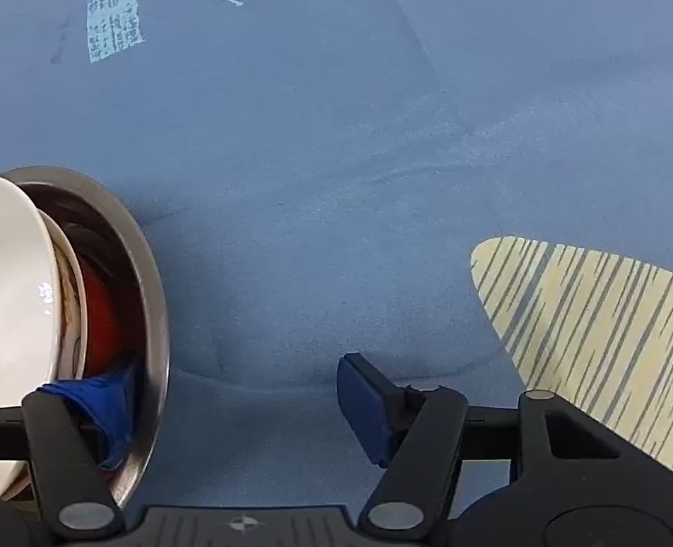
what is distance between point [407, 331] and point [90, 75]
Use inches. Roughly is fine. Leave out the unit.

8

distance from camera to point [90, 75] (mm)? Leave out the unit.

244

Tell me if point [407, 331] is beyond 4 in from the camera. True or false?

True

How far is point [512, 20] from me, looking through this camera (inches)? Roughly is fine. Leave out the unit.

8

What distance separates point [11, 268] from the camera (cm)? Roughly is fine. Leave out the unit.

15

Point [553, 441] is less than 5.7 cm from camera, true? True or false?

False

